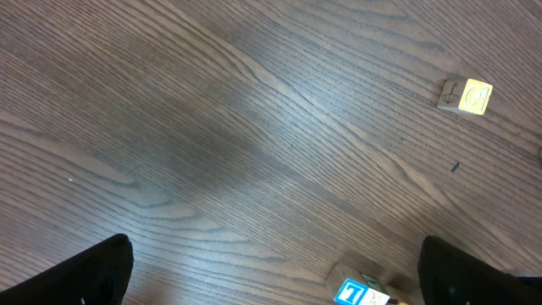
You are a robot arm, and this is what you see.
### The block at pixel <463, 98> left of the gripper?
no

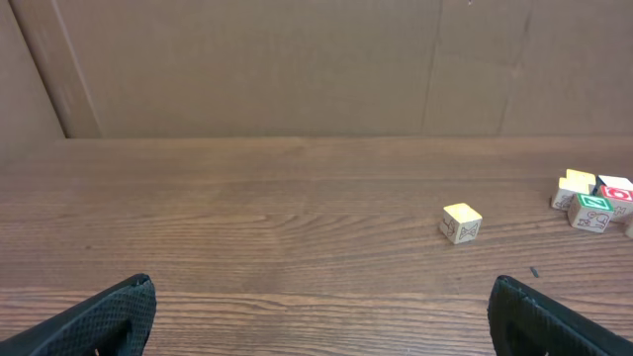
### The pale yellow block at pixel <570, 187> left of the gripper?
no

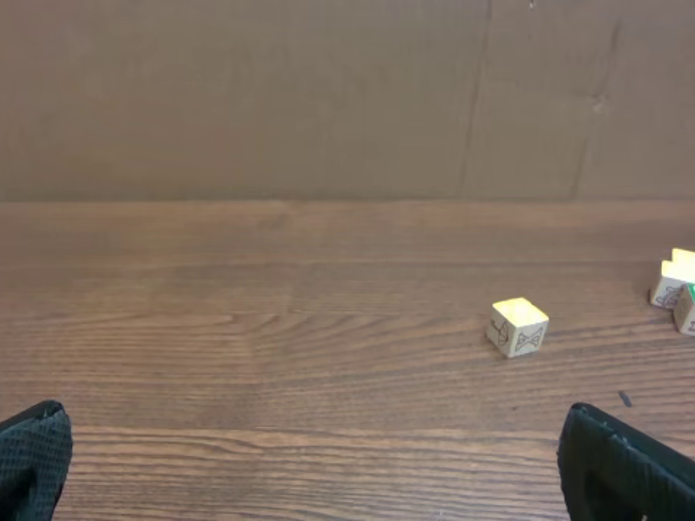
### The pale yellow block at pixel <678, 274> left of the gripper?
no

